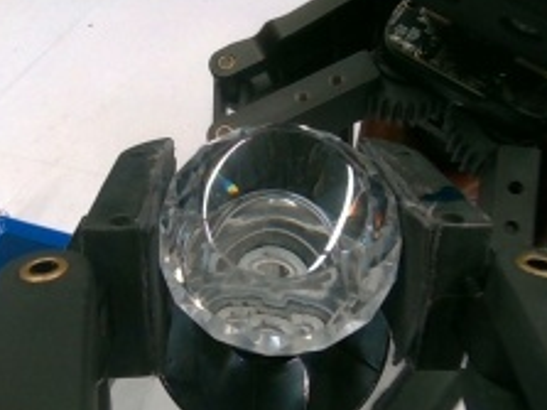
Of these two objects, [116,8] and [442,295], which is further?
[116,8]

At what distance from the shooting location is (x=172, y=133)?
331mm

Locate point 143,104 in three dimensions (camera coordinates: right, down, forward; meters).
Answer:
(-0.087, -0.067, 0.351)

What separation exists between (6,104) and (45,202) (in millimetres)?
104

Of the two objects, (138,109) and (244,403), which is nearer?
(244,403)

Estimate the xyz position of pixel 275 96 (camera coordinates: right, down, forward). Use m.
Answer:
(0.000, -0.032, 0.158)

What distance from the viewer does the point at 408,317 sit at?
0.086 m

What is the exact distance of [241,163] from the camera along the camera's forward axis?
0.085 metres

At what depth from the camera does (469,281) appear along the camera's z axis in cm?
8.1

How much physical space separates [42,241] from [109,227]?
7.67 inches

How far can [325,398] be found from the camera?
0.328 ft

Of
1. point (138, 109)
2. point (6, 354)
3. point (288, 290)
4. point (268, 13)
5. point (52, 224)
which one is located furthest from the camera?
point (268, 13)

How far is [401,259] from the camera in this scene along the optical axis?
0.087m

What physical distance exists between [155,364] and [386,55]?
11.2 centimetres

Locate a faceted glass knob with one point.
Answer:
[278, 241]

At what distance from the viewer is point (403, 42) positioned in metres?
0.152

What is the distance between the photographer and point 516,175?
13.9 cm
